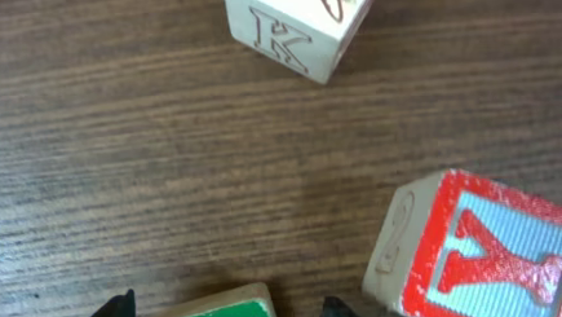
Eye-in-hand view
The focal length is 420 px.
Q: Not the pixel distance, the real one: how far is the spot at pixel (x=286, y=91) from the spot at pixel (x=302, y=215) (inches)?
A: about 1.4 inches
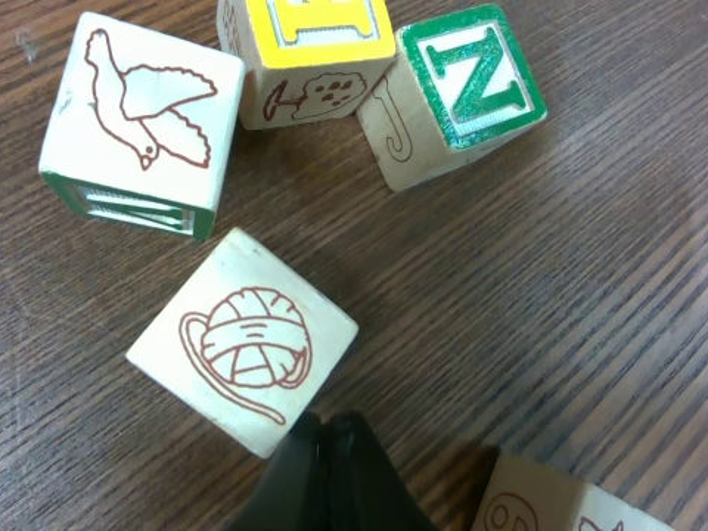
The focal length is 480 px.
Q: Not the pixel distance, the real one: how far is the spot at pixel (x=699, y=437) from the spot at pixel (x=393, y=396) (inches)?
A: about 4.2 inches
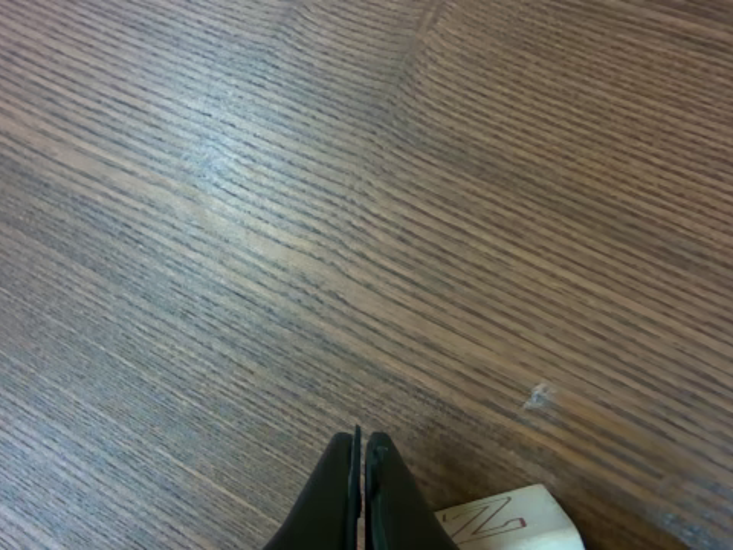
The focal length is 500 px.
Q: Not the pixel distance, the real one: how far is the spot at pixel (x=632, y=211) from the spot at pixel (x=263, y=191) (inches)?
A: about 3.6 inches
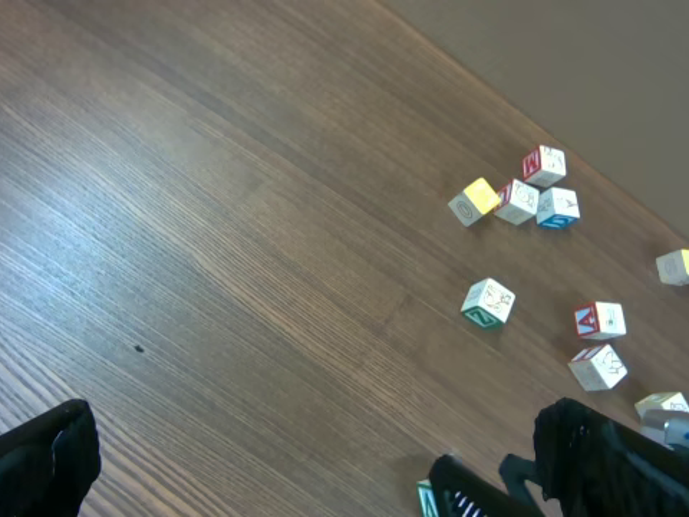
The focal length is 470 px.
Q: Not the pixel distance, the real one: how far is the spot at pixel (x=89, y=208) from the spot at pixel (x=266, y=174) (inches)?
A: about 5.8 inches
